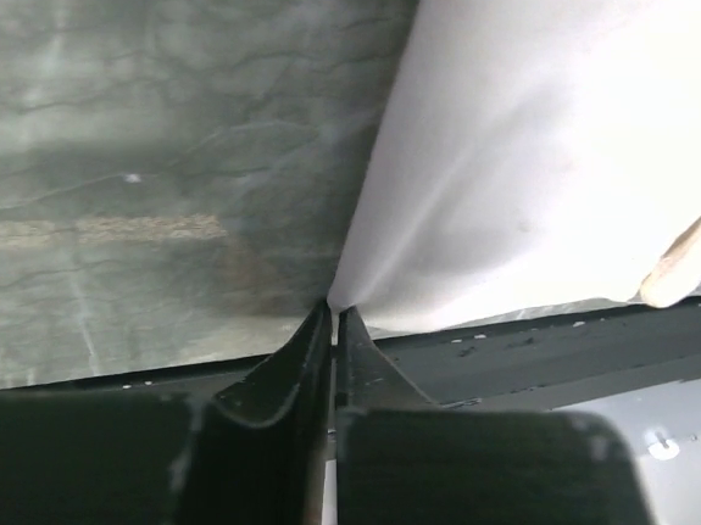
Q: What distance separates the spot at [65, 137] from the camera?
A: About 3.2 inches
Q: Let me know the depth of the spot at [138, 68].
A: About 3.0 inches
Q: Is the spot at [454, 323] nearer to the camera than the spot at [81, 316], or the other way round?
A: The spot at [81, 316]
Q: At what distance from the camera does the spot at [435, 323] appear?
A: About 6.6 inches
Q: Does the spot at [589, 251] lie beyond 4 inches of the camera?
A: Yep
